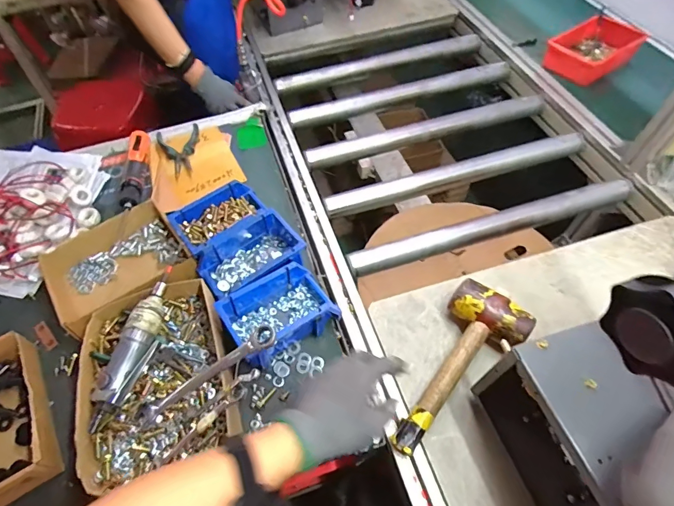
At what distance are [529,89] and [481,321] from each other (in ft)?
2.346

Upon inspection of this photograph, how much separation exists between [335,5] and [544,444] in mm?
1164

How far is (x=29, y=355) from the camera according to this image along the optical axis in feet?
1.720

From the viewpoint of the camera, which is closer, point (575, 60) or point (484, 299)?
point (484, 299)

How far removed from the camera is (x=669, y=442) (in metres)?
0.313

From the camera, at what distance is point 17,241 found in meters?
0.651

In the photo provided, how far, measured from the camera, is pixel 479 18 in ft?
3.761

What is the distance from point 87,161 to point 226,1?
1.864ft

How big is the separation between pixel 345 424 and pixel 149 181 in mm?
657

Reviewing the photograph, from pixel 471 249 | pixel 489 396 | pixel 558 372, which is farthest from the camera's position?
pixel 471 249

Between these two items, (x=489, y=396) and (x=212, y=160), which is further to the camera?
(x=212, y=160)

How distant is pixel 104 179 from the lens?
2.604 ft

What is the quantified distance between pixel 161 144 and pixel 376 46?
0.742 metres

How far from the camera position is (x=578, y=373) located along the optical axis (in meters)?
0.409

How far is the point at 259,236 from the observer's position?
673mm

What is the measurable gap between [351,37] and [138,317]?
101.6 cm

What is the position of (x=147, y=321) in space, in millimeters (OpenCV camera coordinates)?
(-257, 93, 512)

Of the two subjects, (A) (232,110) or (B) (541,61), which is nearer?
(A) (232,110)

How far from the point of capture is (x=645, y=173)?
788mm

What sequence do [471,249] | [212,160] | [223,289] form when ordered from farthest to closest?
[471,249] → [212,160] → [223,289]

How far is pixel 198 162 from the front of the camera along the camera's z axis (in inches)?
31.17

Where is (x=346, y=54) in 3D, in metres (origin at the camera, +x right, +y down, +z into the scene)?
(0.023, -0.595, 1.211)

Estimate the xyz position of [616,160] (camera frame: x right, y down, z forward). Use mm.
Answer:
(560, -184, 842)
